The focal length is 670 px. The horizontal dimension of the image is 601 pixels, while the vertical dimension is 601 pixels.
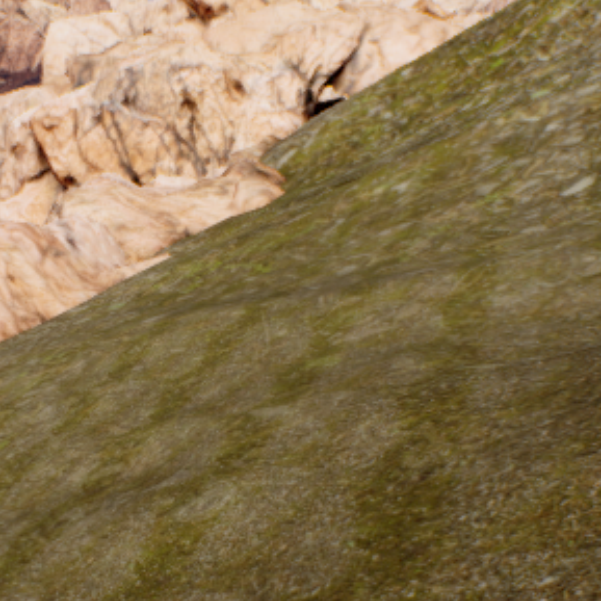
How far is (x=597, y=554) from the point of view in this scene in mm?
5828

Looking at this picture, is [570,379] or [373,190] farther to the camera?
[373,190]

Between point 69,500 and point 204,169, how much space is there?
6326cm

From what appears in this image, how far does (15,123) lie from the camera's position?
7738cm

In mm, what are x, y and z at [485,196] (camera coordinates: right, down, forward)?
(6771, -3701, 29024)

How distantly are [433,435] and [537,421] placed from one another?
141 cm

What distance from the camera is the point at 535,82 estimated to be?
5247cm

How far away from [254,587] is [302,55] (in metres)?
75.1

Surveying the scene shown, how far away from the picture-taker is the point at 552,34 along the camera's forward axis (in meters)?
59.0

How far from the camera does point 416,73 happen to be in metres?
66.3

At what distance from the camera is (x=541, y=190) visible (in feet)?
90.2

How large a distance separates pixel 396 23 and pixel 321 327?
66.5 metres

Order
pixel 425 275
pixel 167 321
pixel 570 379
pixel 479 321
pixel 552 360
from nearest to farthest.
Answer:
pixel 570 379 < pixel 552 360 < pixel 479 321 < pixel 425 275 < pixel 167 321

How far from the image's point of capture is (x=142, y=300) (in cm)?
3092

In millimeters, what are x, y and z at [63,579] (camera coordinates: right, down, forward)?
(-3487, 4123, 8927)

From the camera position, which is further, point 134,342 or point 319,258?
point 319,258

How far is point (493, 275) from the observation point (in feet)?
60.6

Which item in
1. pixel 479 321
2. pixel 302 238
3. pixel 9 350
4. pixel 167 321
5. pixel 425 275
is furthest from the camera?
pixel 302 238

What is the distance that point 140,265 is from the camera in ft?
134

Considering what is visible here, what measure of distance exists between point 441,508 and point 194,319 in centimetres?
1476

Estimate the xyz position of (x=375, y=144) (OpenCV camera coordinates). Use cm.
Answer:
(527, -1193, 5890)

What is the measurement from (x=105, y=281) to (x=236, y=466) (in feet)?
97.9

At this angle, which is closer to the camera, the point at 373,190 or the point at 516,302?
the point at 516,302
